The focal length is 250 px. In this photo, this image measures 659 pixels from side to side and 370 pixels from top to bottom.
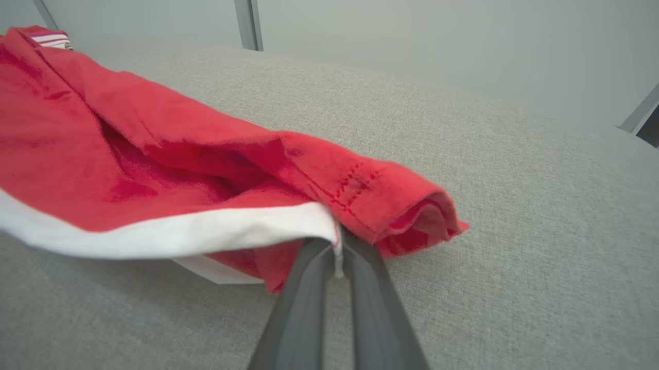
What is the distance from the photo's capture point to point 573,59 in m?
0.473

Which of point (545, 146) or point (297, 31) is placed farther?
point (297, 31)

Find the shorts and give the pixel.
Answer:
(154,153)

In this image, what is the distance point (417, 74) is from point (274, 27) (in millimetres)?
381

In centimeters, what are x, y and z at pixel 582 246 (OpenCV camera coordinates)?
(16.9, 4.2, 16.3)

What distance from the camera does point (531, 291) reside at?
14.1cm

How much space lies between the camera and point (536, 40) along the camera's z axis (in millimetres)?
477

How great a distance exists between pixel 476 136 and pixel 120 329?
29.9cm

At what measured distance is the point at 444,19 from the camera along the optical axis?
0.512m

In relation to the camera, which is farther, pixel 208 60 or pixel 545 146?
pixel 208 60

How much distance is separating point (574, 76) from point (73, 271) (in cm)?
78.4

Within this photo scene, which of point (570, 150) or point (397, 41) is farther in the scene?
point (397, 41)

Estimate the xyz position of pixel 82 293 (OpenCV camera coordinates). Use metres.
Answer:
(-0.140, 0.062, 0.138)

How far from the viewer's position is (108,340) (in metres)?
0.126

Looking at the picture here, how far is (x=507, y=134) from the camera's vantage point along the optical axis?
0.815 ft

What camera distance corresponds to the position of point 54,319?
13.2cm

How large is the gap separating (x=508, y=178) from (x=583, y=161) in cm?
9.8

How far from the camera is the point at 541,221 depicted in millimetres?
174
